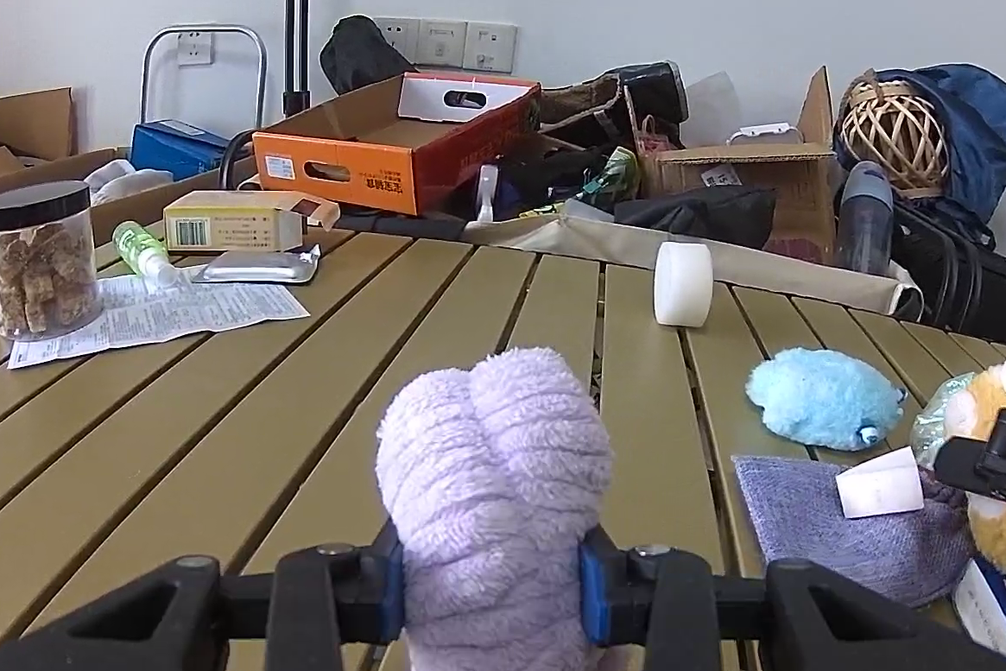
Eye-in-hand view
In OpenGL-style texture coordinates with v = 0 at the bottom of the image, which has the greater v, the fluffy lilac plush at [496, 477] or the white tape roll? Answer in JSON.
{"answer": "the white tape roll"}

Which direction, right or left, is a sideways-moving arm going if it passes over the light blue plush at [825, 399] before the green bottle at [142, 248]? Answer in JSON.
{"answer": "left"}

Considering only the fluffy lilac plush at [496, 477] and the printed leaflet, is the printed leaflet in the background or the foreground? Answer in JSON.
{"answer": "the background"}

Suppose a detector swapped the horizontal pixel positions of the white tape roll and the foil pouch, with x growing rightward. Would the x-value it gives the foil pouch be too large or too small? Answer in JSON.
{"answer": "too large"}

If air were blown at the purple cloth at [846, 528] from the photo's middle outward, which way would the purple cloth at [846, 528] be pushed, right or left? Answer in JSON.
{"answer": "right"}

Viewed upside down, would the foil pouch look higher in the photo than the light blue plush at [825, 399]? Answer in JSON.
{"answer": "no"}

